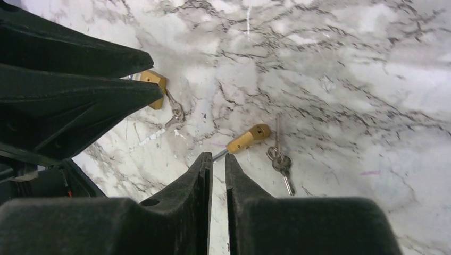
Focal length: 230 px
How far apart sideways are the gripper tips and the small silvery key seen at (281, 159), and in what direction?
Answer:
Just about 5cm right.
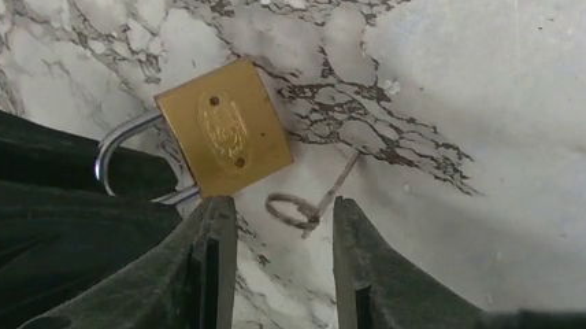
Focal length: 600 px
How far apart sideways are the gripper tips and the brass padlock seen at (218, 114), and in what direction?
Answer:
Just about 2cm left.
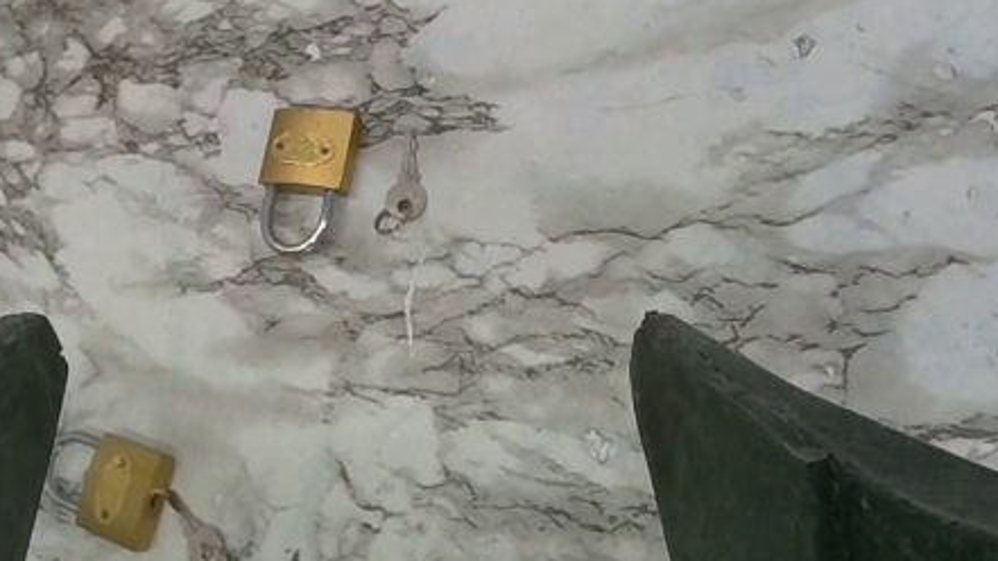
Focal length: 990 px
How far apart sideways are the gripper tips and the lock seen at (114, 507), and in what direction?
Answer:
Just about 9cm left.
